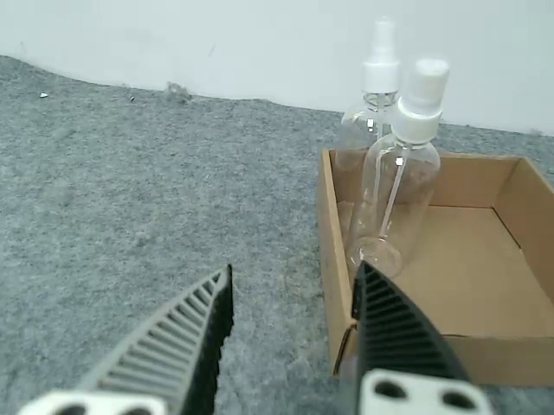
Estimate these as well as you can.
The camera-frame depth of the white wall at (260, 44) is 48.6 cm.
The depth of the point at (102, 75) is 55.5 cm.
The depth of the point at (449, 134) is 49.5 cm.
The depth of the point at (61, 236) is 33.9 cm.
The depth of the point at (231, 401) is 24.8 cm.
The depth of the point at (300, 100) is 52.7 cm.
